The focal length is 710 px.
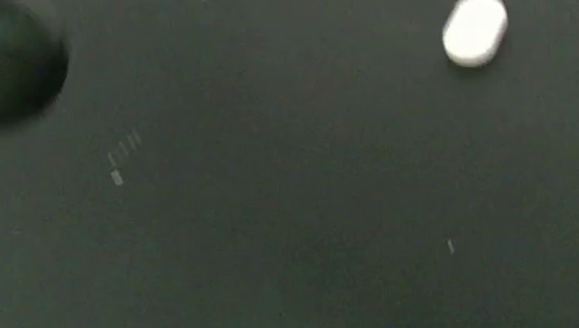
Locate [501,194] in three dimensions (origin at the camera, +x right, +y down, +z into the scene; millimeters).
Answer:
(134, 19, 450)

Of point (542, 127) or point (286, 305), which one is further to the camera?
point (542, 127)

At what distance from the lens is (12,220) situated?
0.51 metres

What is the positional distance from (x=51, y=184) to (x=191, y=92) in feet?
0.42

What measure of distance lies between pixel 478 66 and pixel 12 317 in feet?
1.21

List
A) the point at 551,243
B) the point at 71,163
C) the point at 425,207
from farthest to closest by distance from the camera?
the point at 71,163, the point at 425,207, the point at 551,243

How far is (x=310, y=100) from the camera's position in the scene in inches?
21.26

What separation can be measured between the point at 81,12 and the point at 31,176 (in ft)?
0.70

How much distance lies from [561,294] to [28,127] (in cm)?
42.1

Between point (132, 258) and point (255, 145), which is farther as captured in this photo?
point (255, 145)

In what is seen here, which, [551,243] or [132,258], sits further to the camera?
[132,258]

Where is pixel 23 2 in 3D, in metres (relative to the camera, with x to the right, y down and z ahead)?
(-0.065, -0.040, 0.173)

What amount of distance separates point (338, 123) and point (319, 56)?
0.08 m

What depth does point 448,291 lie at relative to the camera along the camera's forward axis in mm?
412

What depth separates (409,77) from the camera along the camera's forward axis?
0.54m

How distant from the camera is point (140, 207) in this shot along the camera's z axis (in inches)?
19.63

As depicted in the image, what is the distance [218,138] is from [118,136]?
0.08 m

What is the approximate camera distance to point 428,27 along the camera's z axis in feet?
1.88

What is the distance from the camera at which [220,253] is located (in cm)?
46.0

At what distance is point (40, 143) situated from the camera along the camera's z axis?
56.3 centimetres

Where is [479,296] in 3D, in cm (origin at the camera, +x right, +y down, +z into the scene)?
(10.8, 7.5, 40.6)

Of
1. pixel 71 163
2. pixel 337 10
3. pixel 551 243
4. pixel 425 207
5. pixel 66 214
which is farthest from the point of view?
pixel 337 10

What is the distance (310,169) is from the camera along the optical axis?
0.49 m
